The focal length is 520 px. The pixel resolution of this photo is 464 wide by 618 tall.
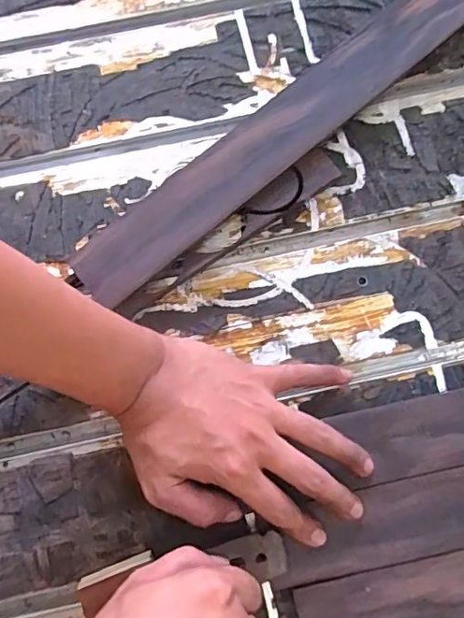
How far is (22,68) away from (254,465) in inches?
13.28

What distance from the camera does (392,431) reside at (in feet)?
1.176

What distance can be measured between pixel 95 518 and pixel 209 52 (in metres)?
0.351

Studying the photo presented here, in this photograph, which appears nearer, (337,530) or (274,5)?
(337,530)

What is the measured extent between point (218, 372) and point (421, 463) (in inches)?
5.84

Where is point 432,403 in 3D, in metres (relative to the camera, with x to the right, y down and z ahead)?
(0.135, 0.063, 0.363)

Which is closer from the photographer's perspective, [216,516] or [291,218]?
[216,516]

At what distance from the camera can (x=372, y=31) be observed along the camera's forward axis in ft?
1.269

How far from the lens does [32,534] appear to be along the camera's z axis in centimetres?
34.7

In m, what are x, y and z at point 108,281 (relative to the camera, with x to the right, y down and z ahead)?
(-0.084, -0.019, 0.348)

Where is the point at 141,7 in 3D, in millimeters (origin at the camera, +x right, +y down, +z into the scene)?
(-72, -241, 401)

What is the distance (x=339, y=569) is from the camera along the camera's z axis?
1.133ft

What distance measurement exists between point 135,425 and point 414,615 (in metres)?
0.213

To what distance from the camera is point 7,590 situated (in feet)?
1.120

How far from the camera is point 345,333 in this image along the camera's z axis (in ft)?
1.232

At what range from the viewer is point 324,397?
36.9 cm

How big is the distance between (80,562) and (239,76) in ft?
1.201

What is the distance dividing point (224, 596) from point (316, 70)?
347 millimetres

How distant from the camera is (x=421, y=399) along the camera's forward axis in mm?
365

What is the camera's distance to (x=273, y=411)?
0.327 meters
